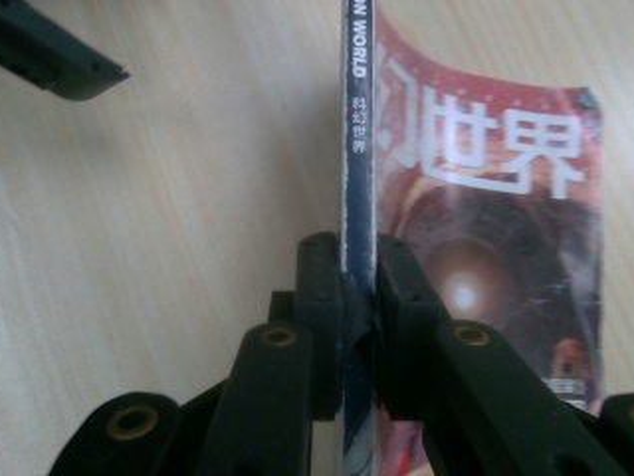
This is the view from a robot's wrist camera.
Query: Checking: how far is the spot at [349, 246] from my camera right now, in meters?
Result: 0.091
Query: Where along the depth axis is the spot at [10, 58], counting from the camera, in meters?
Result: 0.124
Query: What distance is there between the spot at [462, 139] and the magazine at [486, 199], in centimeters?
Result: 2.8
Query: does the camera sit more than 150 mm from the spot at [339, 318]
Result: No.
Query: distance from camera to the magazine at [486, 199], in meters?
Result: 0.186
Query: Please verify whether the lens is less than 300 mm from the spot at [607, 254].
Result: Yes.
